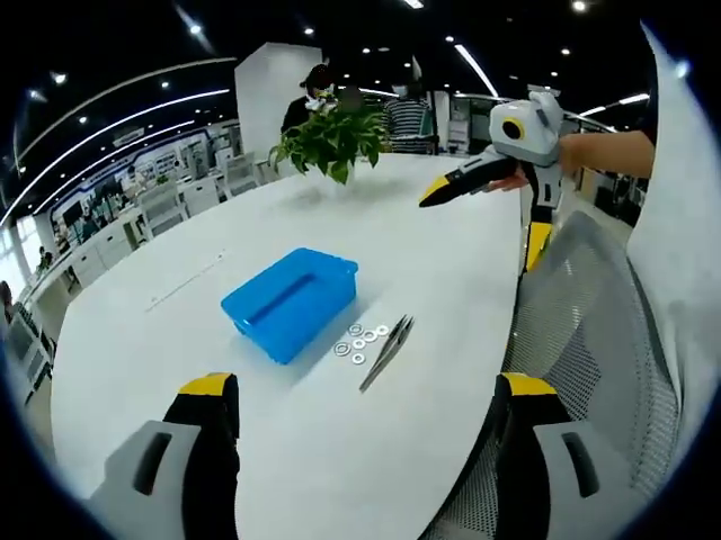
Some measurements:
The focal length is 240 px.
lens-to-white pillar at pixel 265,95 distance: 2.364 m
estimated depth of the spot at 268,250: 0.502 m
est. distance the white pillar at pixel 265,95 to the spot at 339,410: 3.590 m
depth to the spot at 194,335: 0.291 m
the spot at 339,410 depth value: 0.207 m
